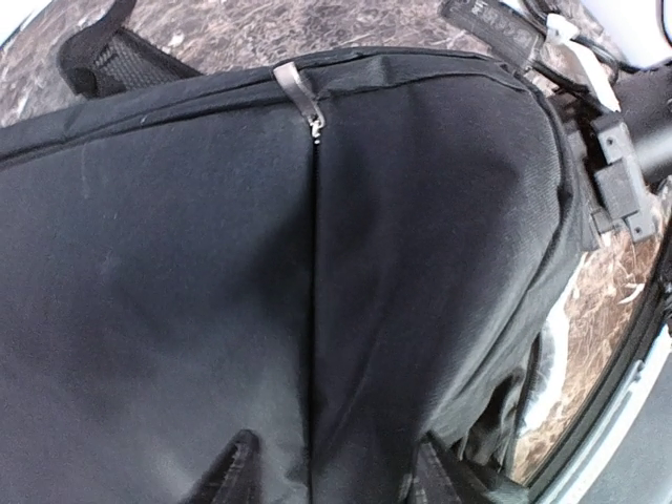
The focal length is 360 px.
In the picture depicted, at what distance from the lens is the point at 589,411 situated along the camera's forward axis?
0.302 metres

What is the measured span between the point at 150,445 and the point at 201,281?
0.092 m

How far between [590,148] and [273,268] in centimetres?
15.9

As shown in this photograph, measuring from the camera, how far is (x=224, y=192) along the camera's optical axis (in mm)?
159

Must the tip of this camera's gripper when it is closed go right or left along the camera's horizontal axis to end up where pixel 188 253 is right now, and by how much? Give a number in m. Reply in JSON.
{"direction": "left", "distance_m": 0.067}

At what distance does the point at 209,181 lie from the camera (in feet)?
0.521

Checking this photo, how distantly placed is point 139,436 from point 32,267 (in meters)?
0.115

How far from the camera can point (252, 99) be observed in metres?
0.156

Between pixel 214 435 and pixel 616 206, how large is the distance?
0.216 meters

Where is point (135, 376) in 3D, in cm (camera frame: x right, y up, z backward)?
(-9.6, -6.2, -15.8)

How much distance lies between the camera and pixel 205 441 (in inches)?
6.14

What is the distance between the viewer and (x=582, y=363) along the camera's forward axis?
11.78 inches

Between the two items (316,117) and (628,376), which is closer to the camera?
(316,117)

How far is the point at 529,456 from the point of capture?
0.288 m

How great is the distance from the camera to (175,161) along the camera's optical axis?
0.523ft

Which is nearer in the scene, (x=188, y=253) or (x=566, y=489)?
(x=188, y=253)

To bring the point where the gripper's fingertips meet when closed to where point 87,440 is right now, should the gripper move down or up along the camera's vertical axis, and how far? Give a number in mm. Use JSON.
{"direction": "down", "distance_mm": 50}

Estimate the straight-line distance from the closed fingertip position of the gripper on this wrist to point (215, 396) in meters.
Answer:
0.088

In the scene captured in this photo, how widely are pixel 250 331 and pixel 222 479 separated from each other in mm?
97

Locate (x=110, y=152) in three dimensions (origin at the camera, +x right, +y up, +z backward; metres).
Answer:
(-0.114, 0.053, -0.162)

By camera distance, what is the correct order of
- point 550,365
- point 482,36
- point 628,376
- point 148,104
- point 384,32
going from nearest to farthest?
point 482,36
point 148,104
point 550,365
point 384,32
point 628,376

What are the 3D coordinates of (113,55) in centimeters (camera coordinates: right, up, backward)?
(-17.8, 16.6, -23.3)

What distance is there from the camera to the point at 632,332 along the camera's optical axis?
314 mm

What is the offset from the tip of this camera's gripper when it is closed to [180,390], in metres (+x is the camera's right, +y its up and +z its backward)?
(-0.075, -0.013, -0.066)

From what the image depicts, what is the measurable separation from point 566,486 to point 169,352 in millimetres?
443

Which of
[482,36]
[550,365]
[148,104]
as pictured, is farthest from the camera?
[550,365]

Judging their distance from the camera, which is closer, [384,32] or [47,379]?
[47,379]
